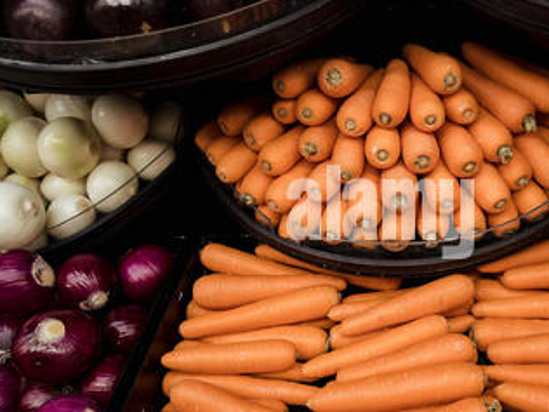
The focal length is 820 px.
In camera coordinates, the red onion at column 56, row 346 has a depth of 32.2 inches.
The white onion at column 68, row 146 is at a depth of 36.0 inches.
Seen from the camera, point column 115, row 268 lies at a depth of 37.1 inches.
Seen from the camera, point column 14, row 296 lies at a depth of 34.5 inches.
The scene depth at point column 160, row 331 is 33.9 inches.
